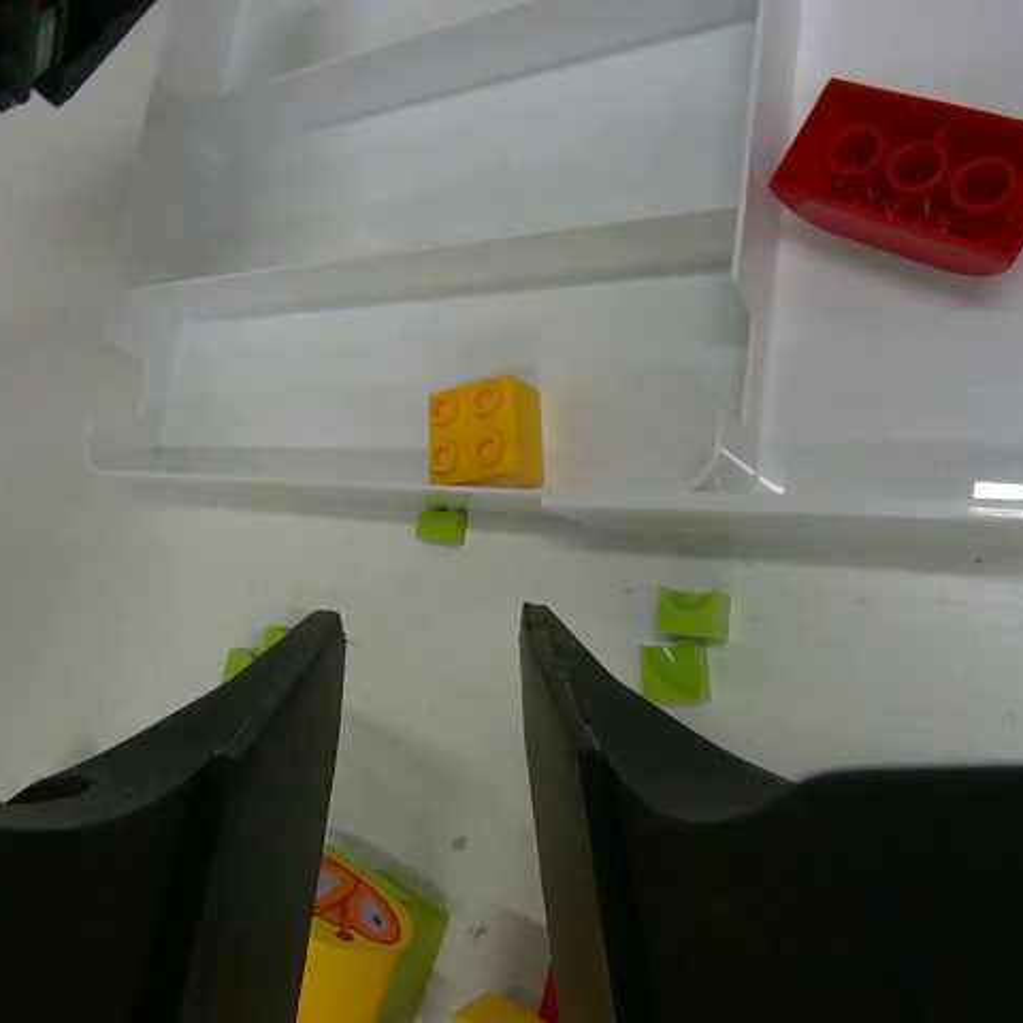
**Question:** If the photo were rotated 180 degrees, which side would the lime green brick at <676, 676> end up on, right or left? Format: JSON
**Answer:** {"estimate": "left"}

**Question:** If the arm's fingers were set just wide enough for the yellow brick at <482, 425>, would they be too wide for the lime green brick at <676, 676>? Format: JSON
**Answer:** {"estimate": "yes"}

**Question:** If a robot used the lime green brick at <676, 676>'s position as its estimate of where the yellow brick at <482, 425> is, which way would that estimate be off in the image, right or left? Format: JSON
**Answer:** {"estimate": "right"}

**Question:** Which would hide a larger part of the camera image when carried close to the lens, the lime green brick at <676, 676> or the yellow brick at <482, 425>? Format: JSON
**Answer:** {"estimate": "the yellow brick"}

